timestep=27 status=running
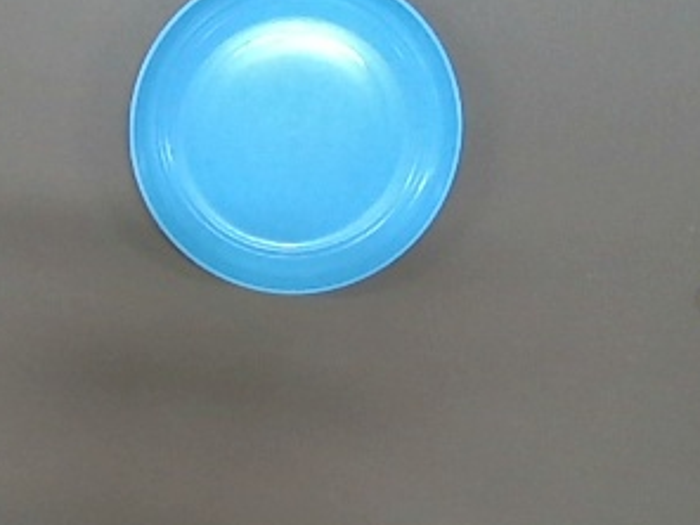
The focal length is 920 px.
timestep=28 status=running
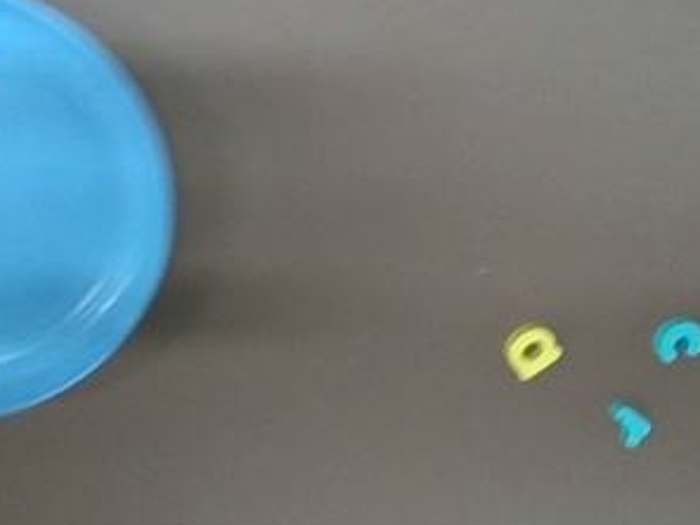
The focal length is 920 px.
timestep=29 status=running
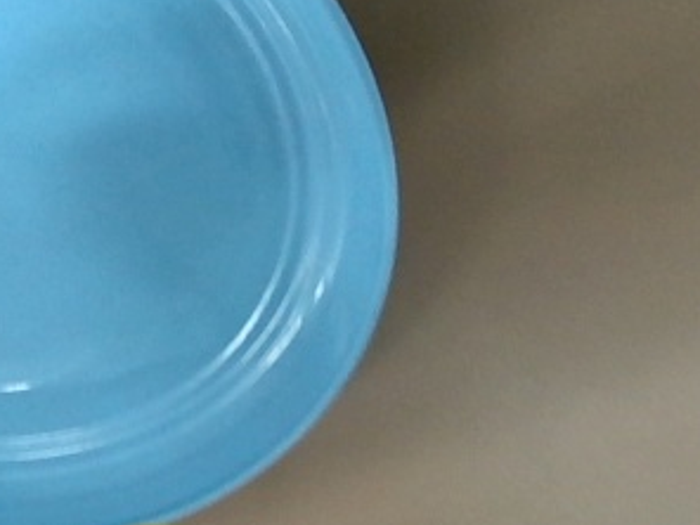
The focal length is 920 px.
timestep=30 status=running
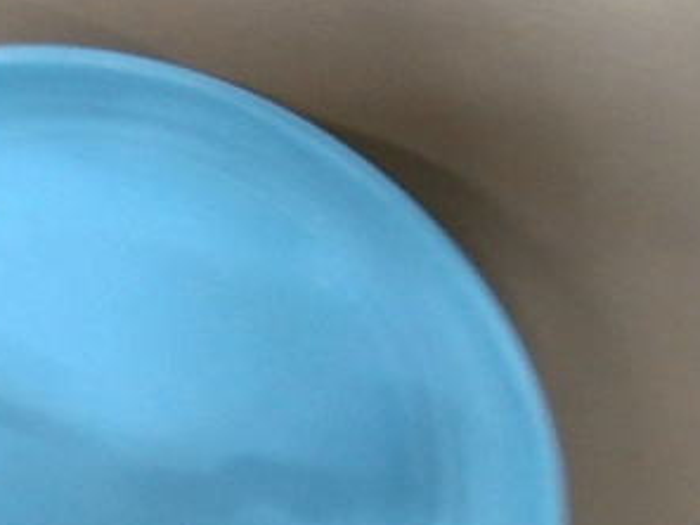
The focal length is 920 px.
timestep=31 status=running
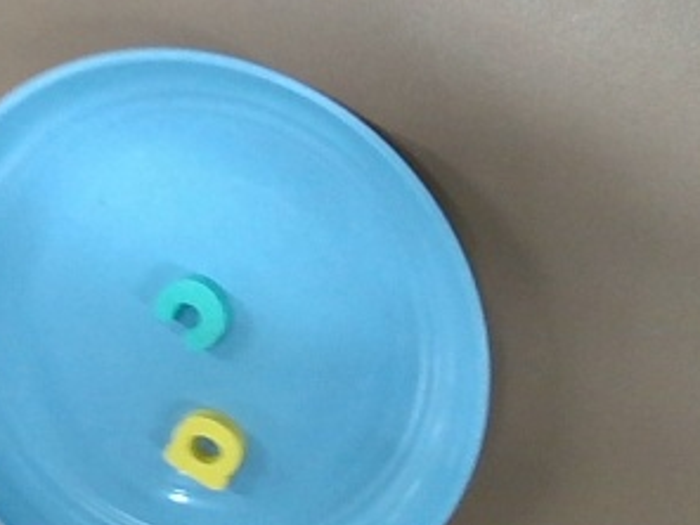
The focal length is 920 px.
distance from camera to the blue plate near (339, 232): 0.290 m.
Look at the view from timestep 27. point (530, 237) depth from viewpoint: 0.607 m.
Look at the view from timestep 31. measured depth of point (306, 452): 0.311 m.
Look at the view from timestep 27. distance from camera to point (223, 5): 0.537 m.
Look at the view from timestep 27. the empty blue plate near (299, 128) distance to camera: 0.565 m.
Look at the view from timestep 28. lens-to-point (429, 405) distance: 0.496 m.
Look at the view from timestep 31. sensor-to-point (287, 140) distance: 0.283 m.
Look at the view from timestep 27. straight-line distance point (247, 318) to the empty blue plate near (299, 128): 0.127 m.
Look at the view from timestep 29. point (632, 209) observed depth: 0.247 m.
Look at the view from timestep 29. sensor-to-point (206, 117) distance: 0.202 m.
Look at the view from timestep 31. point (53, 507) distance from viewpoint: 0.322 m.
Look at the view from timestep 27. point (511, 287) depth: 0.613 m.
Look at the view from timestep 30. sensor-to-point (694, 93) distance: 0.184 m.
